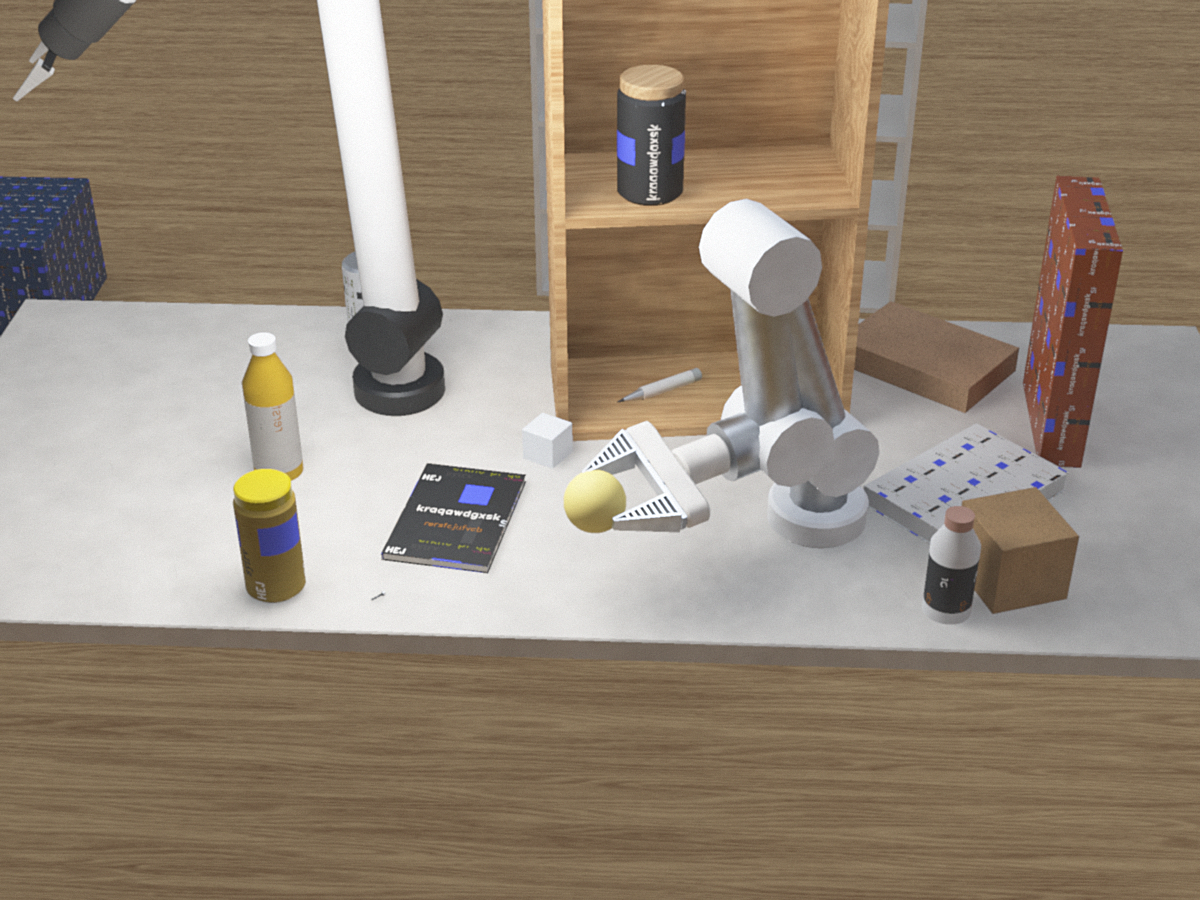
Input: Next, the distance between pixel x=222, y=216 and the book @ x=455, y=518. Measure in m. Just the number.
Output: 2.7
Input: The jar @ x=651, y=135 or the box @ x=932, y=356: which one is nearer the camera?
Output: jar
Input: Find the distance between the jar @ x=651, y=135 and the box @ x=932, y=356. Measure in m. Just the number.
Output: 0.5
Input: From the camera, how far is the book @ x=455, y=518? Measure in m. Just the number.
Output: 1.9
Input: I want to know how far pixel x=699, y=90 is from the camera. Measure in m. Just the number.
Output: 2.0
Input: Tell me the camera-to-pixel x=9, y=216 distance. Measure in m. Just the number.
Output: 3.8
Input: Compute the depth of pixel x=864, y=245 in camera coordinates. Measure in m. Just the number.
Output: 2.0
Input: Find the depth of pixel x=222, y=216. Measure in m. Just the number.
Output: 4.4
